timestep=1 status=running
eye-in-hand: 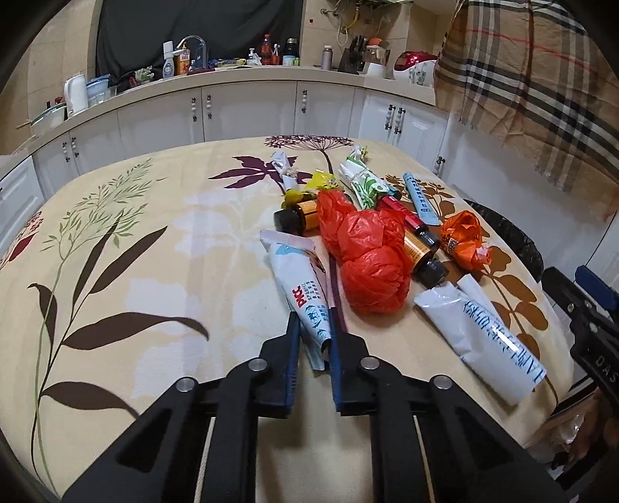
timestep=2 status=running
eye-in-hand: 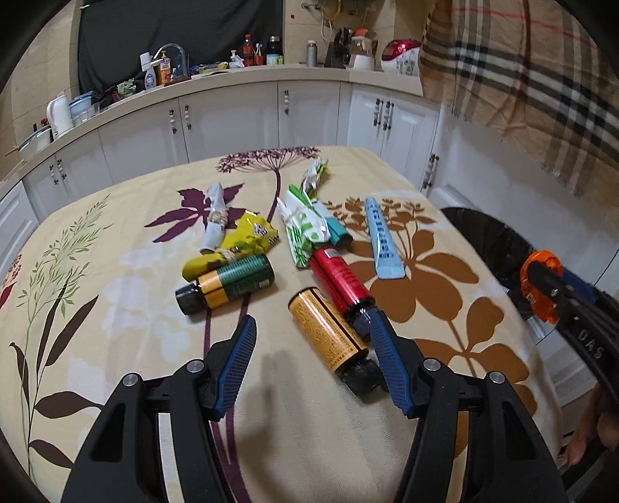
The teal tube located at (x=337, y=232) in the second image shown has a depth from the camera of 189 mm.
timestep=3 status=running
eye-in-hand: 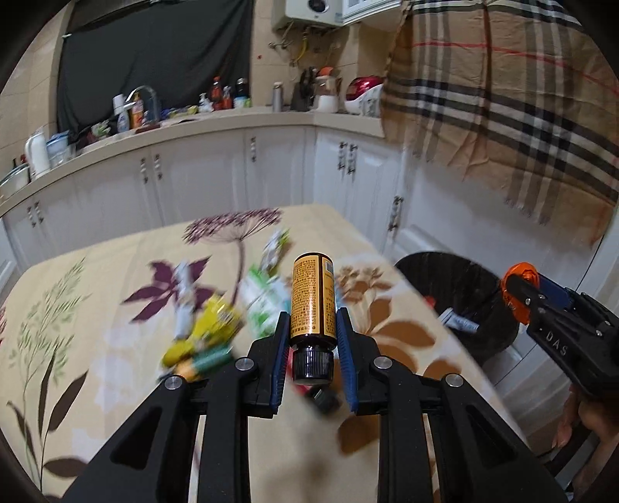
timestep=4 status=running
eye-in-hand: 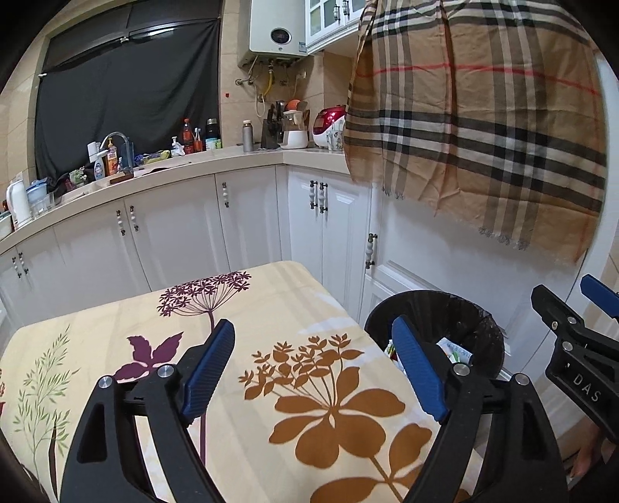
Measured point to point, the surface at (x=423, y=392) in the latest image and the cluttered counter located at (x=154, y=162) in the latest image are 1638 mm apart.
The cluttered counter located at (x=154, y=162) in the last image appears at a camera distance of 1156 mm.
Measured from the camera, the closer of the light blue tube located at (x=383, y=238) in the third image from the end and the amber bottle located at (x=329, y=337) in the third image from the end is the amber bottle.
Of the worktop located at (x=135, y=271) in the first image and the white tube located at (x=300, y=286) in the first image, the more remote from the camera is the worktop.
